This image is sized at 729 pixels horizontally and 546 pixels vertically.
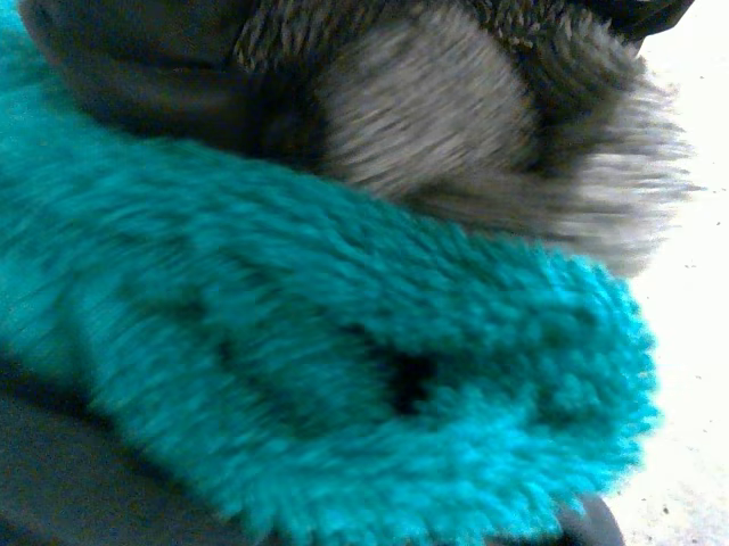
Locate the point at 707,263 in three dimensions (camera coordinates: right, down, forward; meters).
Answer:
(0.372, -0.006, 0.475)

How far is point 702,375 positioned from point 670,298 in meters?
0.088

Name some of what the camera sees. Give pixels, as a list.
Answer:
- teal cloth (319, 375)

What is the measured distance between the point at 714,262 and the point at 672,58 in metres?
0.226

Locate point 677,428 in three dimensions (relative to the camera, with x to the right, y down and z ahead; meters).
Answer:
(0.340, 0.171, 0.476)

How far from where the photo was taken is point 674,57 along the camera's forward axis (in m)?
0.484

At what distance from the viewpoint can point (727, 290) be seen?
473 millimetres

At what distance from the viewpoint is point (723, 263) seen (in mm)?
474

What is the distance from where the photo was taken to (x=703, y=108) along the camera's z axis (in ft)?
1.581

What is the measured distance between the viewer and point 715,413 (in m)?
0.472

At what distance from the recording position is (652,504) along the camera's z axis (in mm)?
478

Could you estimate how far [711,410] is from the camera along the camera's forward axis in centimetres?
47.3

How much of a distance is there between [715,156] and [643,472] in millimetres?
350

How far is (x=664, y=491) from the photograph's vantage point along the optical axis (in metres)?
0.477
